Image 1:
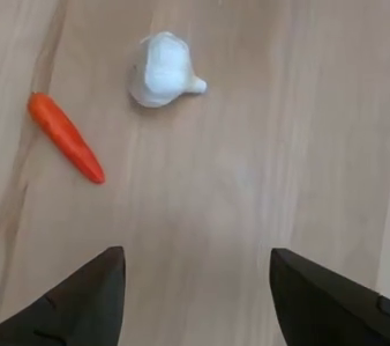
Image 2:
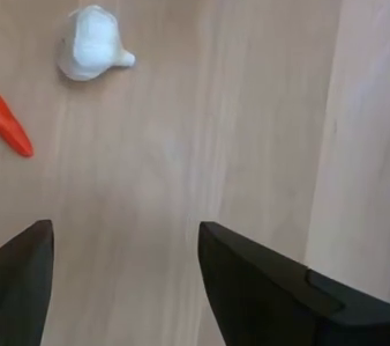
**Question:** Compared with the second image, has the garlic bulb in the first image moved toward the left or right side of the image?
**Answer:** Right.

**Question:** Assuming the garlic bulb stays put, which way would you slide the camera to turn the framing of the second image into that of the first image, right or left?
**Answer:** Left.

